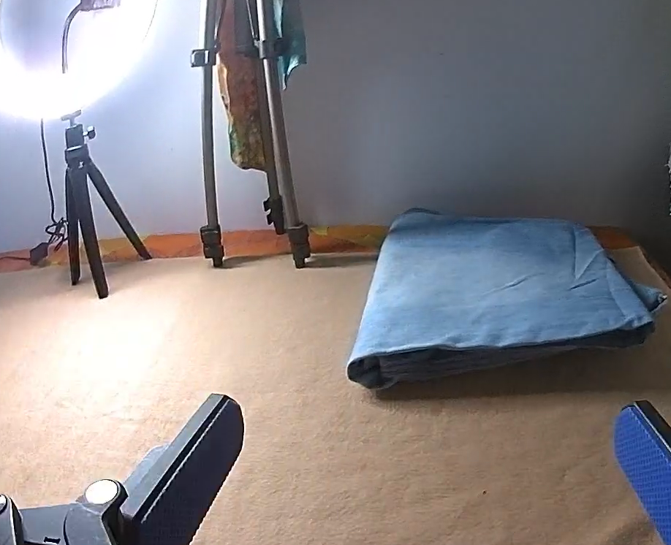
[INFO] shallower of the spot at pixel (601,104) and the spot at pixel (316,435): The spot at pixel (316,435)
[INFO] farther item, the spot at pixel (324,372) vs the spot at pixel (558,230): The spot at pixel (558,230)
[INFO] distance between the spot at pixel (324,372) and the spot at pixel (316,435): 66 mm
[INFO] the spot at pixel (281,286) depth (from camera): 481 mm
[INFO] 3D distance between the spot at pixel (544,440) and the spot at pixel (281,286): 304 mm
